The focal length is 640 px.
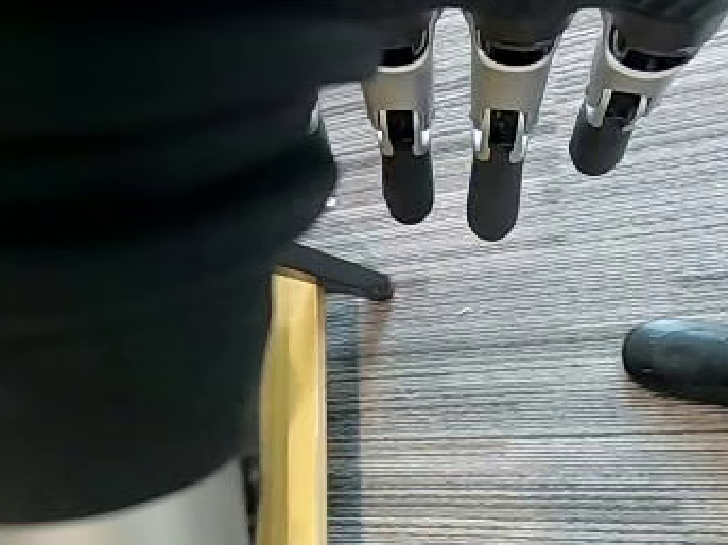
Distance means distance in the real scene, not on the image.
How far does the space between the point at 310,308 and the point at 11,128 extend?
1.683 ft

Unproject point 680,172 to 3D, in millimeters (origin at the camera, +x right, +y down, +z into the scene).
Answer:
(268, -85, 513)

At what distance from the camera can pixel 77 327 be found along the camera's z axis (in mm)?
49

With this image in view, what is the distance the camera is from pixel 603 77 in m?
0.13

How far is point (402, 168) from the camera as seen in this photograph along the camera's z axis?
0.507 feet

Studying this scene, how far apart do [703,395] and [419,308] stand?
0.845 feet

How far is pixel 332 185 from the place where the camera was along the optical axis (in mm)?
67

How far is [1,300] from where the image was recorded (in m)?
0.05

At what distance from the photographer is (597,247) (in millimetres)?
539

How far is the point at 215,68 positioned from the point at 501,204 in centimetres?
14.1

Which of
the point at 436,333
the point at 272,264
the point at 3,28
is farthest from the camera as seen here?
the point at 436,333

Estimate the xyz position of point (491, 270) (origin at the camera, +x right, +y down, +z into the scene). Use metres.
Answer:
(0.117, -0.002, 0.581)

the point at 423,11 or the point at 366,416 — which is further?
the point at 366,416

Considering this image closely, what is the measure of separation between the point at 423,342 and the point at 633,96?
48.5 cm

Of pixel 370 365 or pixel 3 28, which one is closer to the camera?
pixel 3 28

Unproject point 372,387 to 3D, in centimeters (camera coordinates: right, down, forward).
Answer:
(0.9, 10.9, 62.3)

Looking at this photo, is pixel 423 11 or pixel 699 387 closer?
pixel 423 11

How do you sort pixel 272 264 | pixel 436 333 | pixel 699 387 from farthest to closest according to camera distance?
1. pixel 436 333
2. pixel 699 387
3. pixel 272 264

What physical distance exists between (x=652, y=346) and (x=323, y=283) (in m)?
0.28

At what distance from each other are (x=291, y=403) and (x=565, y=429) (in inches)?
9.06

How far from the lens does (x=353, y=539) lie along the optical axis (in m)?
0.61

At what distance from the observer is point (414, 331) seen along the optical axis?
0.61 meters

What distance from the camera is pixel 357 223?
65.2 centimetres
